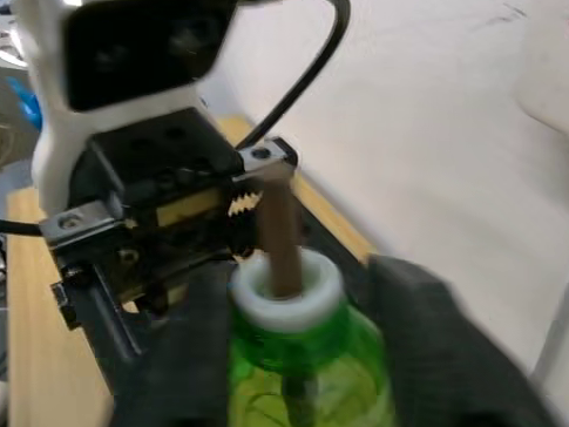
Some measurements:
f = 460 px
how much deeper in the frame is the spot at (386, 48) than the spot at (135, 347)
Answer in mm. Format: JSON -> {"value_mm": 193}
how much deeper in the frame is the spot at (530, 133) than the spot at (309, 265)
Answer in mm. Format: JSON -> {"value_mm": 127}
how much deeper in the frame is the spot at (21, 361) than the spot at (455, 66)
Answer in mm. Format: JSON -> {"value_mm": 77}
Depth estimate for the spot at (514, 305), please. Answer in mm. Format: JSON -> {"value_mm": 272}
Can you measure the spot at (135, 347) to the spot at (530, 133)? Answer in mm. Format: JSON -> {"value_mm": 200}
How far does the spot at (309, 265) sit from the spot at (514, 305)? Answer in mm. Format: JSON -> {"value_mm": 226}
For the log: distance between the spot at (386, 48) and the spot at (21, 361)? Answer in mm. Format: JSON -> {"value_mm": 339}
